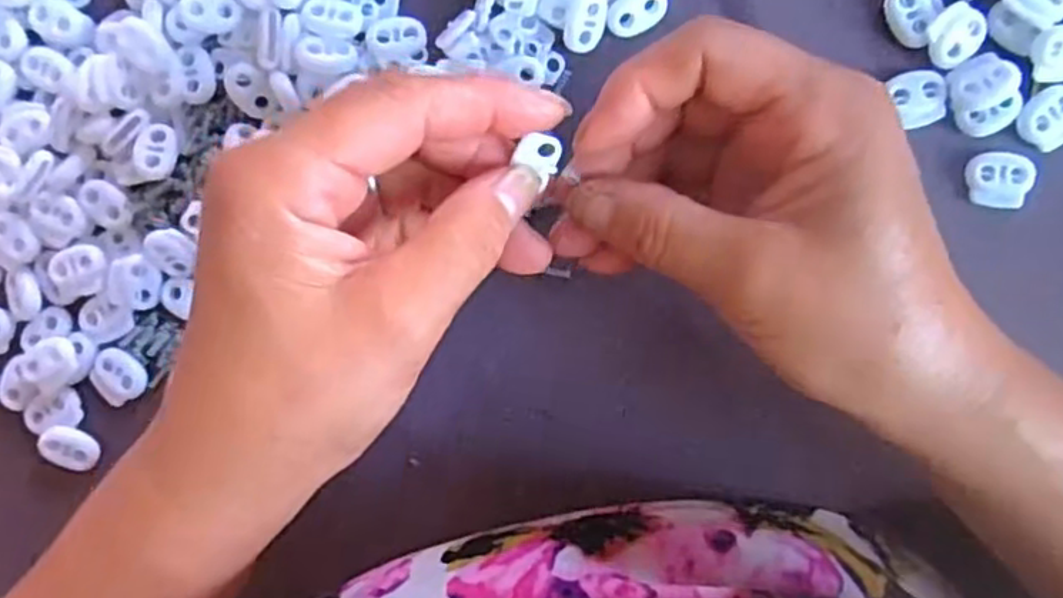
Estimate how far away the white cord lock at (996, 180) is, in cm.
29.8
